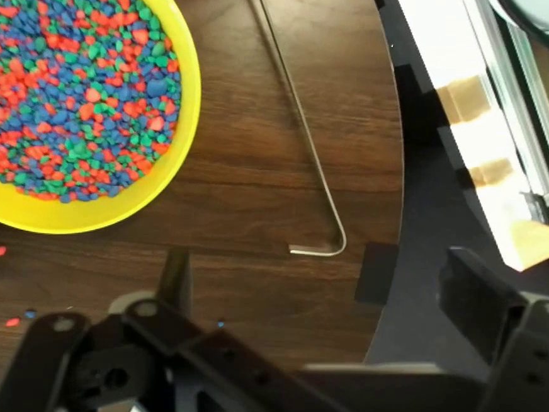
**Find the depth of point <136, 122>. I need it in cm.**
Its depth is about 29.2 centimetres.

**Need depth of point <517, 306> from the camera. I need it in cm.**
It's roughly 13.1 centimetres from the lens.

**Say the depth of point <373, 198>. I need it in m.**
About 0.363 metres.

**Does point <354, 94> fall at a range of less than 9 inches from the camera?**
nope

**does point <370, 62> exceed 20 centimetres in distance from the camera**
yep

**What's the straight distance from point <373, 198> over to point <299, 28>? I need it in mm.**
It comes to 137 millimetres.

